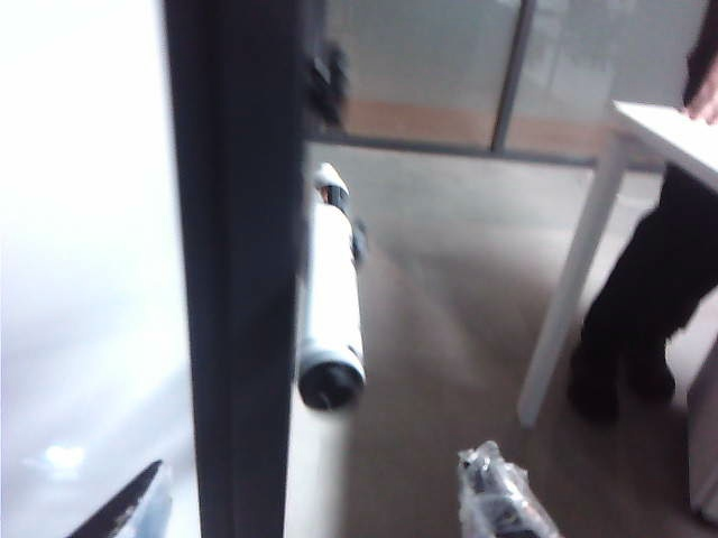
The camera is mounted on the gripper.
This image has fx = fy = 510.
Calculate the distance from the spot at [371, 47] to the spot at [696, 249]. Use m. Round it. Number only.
1.69
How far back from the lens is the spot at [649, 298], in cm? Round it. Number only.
115
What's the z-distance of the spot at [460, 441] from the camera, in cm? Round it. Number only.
111
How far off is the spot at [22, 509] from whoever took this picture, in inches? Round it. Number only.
9
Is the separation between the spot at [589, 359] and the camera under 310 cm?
Yes
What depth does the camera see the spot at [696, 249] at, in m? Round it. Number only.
1.04
